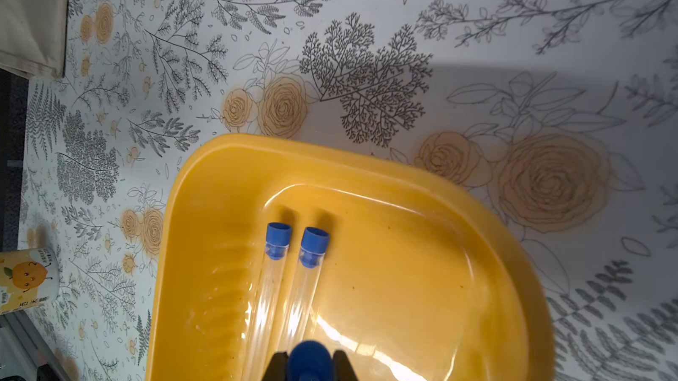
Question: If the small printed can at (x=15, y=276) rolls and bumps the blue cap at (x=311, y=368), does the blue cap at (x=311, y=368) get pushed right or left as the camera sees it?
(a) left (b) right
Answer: (b)

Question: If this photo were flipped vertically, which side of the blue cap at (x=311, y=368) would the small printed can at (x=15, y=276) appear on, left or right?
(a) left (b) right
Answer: (a)

